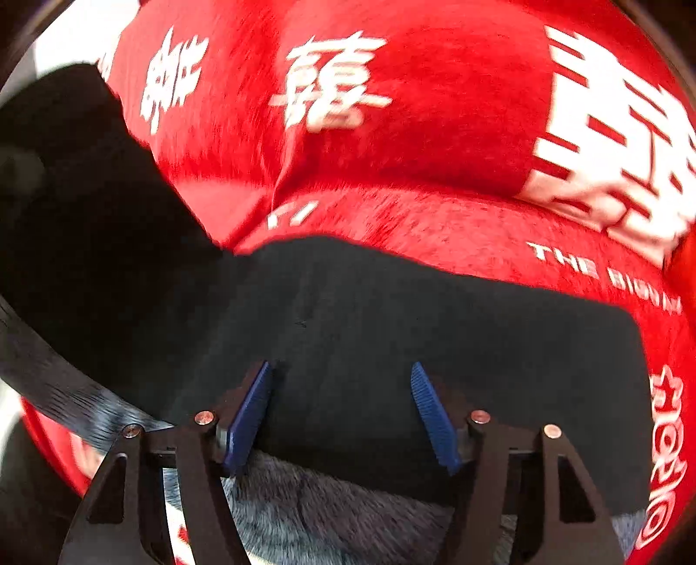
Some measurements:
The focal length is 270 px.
Which is more close to camera, point <494, 114> or point <462, 456>?
Point <462, 456>.

Quick one: depth of point <423, 382>?
10.1 centimetres.

i need the depth for point <491, 493>
4.4 centimetres.

